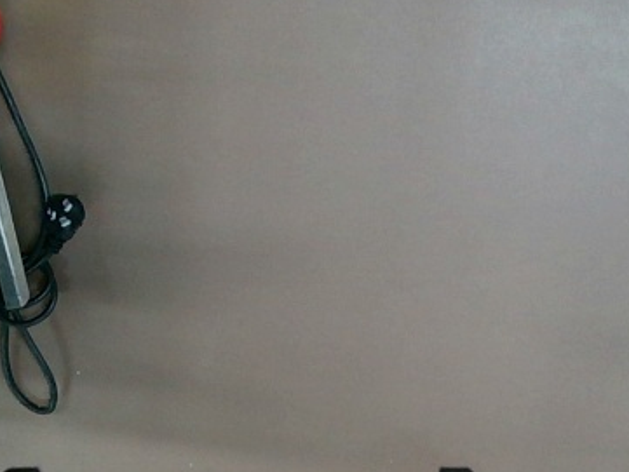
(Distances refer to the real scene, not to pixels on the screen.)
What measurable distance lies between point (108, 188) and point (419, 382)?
13.12 inches

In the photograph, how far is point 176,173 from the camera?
59.6cm

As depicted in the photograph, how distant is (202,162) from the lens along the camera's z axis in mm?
592

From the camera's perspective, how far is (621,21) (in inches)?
21.50

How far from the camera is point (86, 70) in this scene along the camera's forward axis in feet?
1.90

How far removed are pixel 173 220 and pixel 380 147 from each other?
0.20 meters

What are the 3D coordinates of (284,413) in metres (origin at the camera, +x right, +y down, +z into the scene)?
(-0.028, 0.169, 0.644)

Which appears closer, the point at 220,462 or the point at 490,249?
the point at 490,249

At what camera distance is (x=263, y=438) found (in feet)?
2.14

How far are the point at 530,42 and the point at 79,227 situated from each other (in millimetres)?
413

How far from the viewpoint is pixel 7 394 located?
0.66 meters

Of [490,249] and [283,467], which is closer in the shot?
[490,249]

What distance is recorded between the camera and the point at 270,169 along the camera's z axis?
590 millimetres

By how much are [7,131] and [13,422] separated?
0.29m

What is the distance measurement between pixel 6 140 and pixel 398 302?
14.83 inches

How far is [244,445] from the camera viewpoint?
0.66m

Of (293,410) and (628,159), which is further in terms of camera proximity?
(293,410)

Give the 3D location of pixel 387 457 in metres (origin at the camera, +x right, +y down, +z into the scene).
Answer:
(0.070, 0.212, 0.647)

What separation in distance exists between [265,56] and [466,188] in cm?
20.5

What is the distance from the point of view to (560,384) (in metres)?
0.62

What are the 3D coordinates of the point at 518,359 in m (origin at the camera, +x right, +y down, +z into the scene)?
(0.186, 0.113, 0.616)
